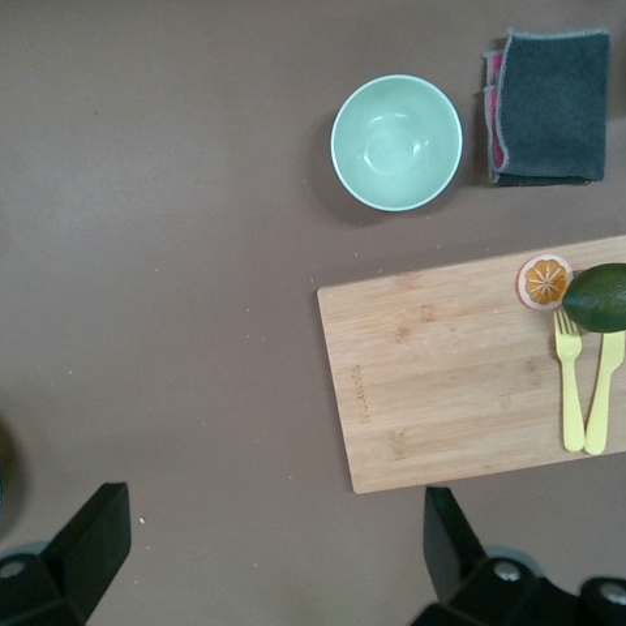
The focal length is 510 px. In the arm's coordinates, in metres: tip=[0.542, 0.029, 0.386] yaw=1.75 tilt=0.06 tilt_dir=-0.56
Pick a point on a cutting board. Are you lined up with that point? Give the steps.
Cutting board: pixel (446, 374)
Going straight down, the gripper lands at: (316, 312)
Gap right in the image ≈ 0.139 m
Gap up in the image ≈ -0.067 m
Image right, in the arm's axes = (cos(yaw), sin(yaw)) = (cos(1.75), sin(1.75)) = (-0.178, 0.984)
Image up, in the arm's axes = (-sin(yaw), cos(yaw)) = (-0.984, -0.178)
Move = gap right × image right + gap up × image up = 0.139 × (-0.178, 0.984) + (-0.067) × (-0.984, -0.178) = (0.041, 0.149) m
Goal = tip + move = (0.542, 0.029) + (0.041, 0.149) = (0.583, 0.178) m
Length of the move = √(0.041² + 0.149²) = 0.155 m
Lined up (within 0.02 m)? 0.155 ≥ 0.02, so no
